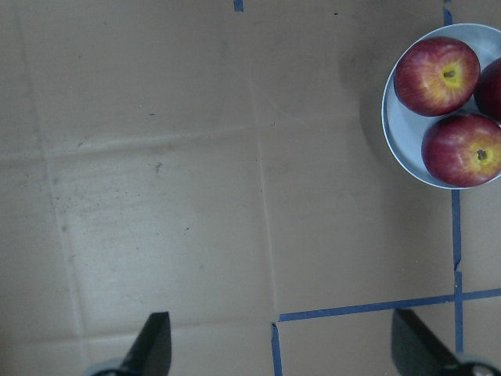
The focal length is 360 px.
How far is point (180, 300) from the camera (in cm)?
45.1
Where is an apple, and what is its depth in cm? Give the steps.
Pixel: (437, 74)
Endpoints: (401, 58), (472, 94)
Apparent span = √((472 - 401)² + (94 - 58)²) = 80 px
Actual span ≈ 7.8 cm
Distance from the camera = focal length · actual span / apparent span = 360 · 7.8 / 80 = 35.1 cm
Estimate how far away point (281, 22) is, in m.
0.408
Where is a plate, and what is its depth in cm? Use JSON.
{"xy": [404, 127], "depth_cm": 41.9}
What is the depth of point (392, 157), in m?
0.432
